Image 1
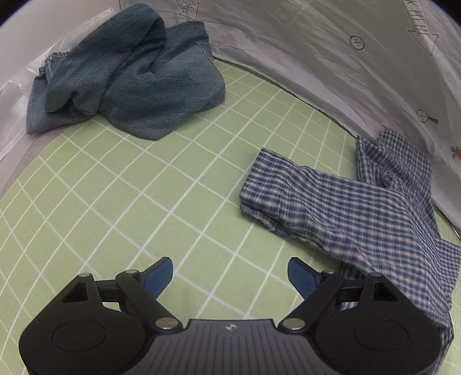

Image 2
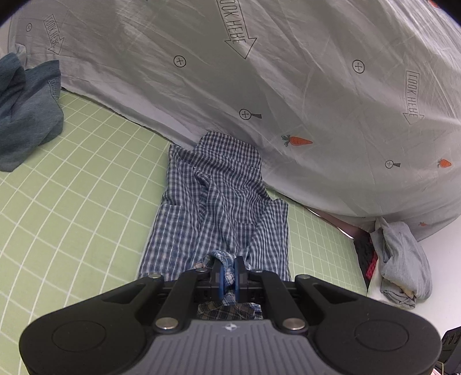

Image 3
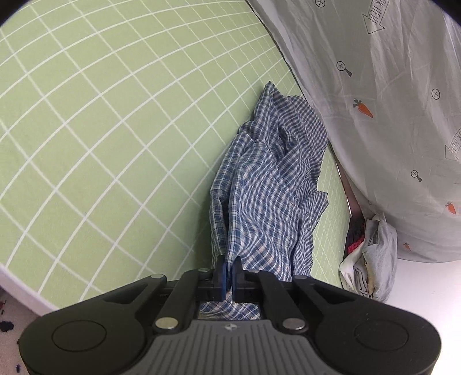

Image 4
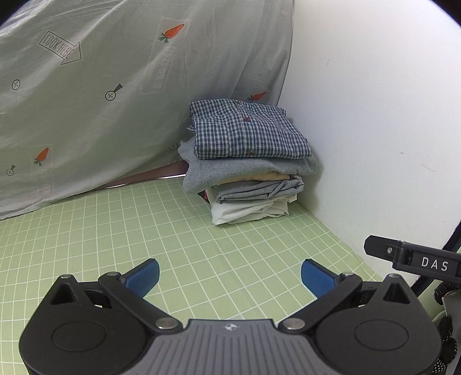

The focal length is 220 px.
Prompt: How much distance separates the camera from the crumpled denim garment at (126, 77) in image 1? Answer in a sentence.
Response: In camera coordinates, the crumpled denim garment at (126, 77) in image 1 has a depth of 20.3 centimetres.

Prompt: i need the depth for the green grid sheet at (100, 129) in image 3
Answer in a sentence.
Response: The photo places the green grid sheet at (100, 129) in image 3 at a depth of 16.4 centimetres.

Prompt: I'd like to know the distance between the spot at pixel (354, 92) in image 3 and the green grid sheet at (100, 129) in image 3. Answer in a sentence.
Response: Going straight from the spot at pixel (354, 92) in image 3 to the green grid sheet at (100, 129) in image 3 covers 60.2 centimetres.

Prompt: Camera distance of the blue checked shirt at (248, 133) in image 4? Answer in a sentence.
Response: The blue checked shirt at (248, 133) in image 4 lies at roughly 46.7 centimetres from the camera.

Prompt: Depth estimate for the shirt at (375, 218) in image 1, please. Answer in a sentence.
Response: The photo places the shirt at (375, 218) in image 1 at a depth of 21.4 centimetres.

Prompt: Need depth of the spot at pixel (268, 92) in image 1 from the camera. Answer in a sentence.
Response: The camera depth at the spot at pixel (268, 92) in image 1 is 35.2 centimetres.

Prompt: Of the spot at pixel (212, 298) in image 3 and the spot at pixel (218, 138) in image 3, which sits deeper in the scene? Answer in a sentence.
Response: Given the spot at pixel (212, 298) in image 3 and the spot at pixel (218, 138) in image 3, the farther one from the lens is the spot at pixel (218, 138) in image 3.

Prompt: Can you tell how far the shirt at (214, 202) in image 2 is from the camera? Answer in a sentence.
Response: The camera's distance to the shirt at (214, 202) in image 2 comes out to 37.7 centimetres.

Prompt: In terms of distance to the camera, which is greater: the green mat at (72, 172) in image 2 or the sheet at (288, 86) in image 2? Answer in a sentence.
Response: Between the green mat at (72, 172) in image 2 and the sheet at (288, 86) in image 2, the greater distance from the camera belongs to the sheet.

